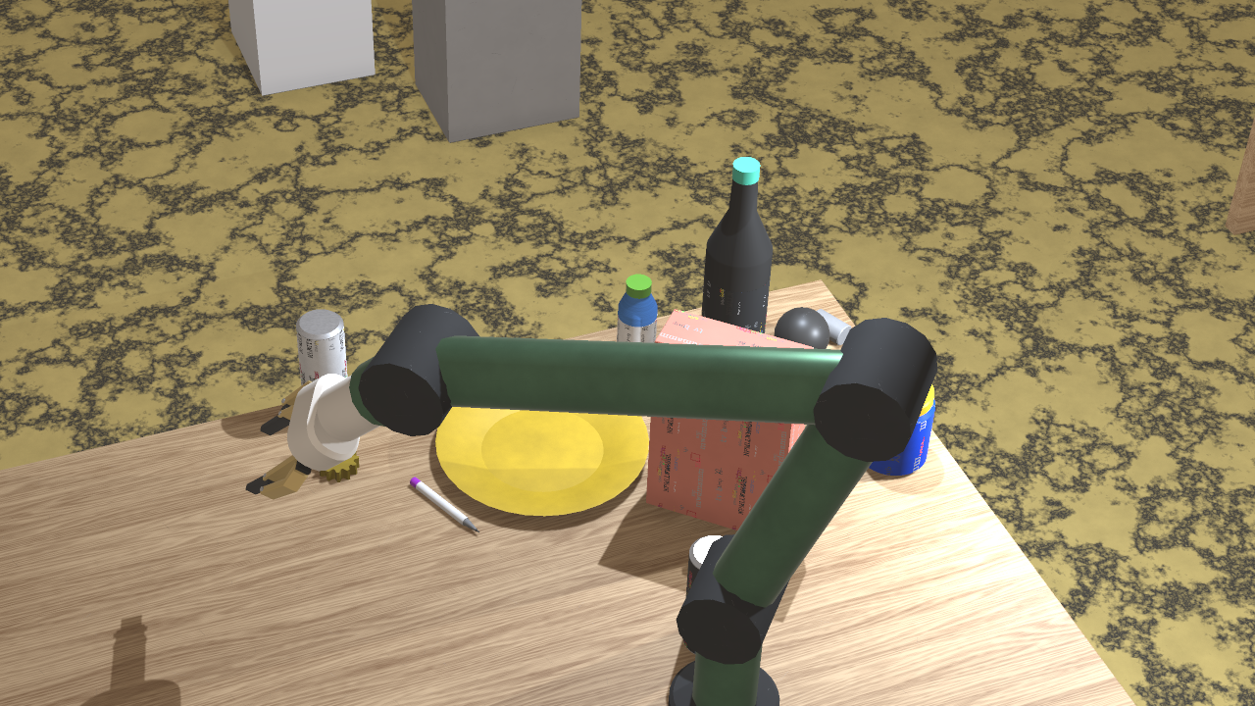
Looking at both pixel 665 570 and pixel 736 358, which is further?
pixel 665 570

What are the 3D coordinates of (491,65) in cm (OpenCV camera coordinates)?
(-26.5, -56.2, 412.2)

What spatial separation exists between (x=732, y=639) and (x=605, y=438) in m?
0.493

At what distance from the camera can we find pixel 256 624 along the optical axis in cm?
220.0

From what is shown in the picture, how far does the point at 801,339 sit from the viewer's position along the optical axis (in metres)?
2.500

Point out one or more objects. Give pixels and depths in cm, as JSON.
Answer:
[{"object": "bottle", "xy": [637, 312], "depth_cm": 246.4}]

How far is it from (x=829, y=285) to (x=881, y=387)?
218.2 cm

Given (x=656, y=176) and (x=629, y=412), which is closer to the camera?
(x=629, y=412)

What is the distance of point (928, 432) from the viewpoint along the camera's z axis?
7.784 ft

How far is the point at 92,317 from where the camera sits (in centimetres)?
376.3

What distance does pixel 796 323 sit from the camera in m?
2.504

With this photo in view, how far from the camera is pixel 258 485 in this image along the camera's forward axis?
6.883 feet

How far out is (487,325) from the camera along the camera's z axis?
3.782m

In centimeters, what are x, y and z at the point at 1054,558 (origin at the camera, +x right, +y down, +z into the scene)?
(68.5, 32.9, 338.6)

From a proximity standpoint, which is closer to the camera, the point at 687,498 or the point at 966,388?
the point at 687,498

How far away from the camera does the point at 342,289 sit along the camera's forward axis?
151.38 inches

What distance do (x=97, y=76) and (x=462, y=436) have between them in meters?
2.235

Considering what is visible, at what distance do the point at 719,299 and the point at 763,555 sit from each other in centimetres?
56.2
